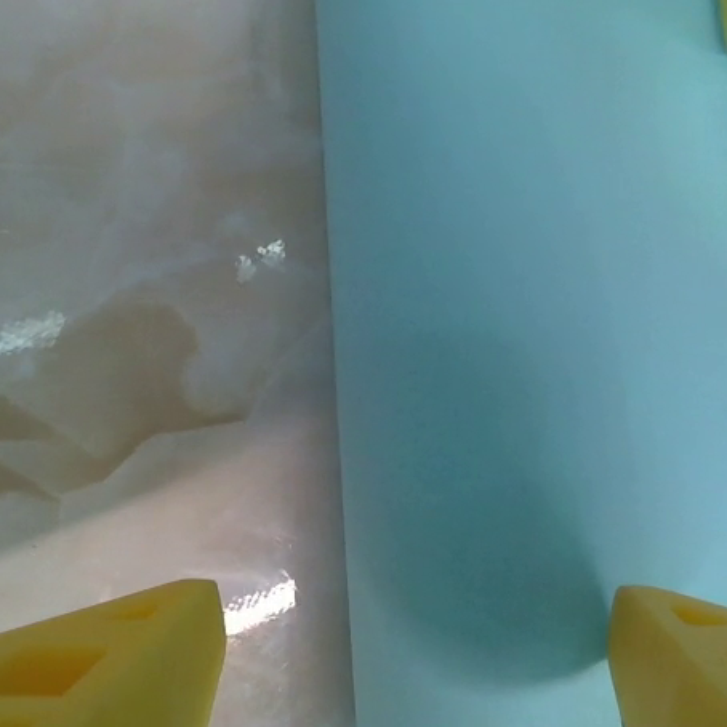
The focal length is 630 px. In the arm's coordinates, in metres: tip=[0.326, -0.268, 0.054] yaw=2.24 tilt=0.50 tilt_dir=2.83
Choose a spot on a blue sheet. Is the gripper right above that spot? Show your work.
Blue sheet: at (542, 154)
Where the gripper would land: (344, 527)
Gap right in the image ≈ 0.034 m
Gap up in the image ≈ 0.071 m
Image right, in the arm's axes = (cos(yaw), sin(yaw)) = (cos(2.24), sin(2.24)) = (-0.620, 0.784)
Image up, in the arm's axes = (-sin(yaw), cos(yaw)) = (-0.784, -0.620)
Move = gap right · image right + gap up · image up = 0.034 · (-0.620, 0.784) + 0.071 · (-0.784, -0.620) = (-0.077, -0.017) m
Goal = tip + move = (0.326, -0.268) + (-0.077, -0.017) = (0.249, -0.285) m
Distance to move = √((-0.077)² + (-0.017)²) = 0.079 m
Lined up (within 0.02 m)? 0.079 ≥ 0.02, so no
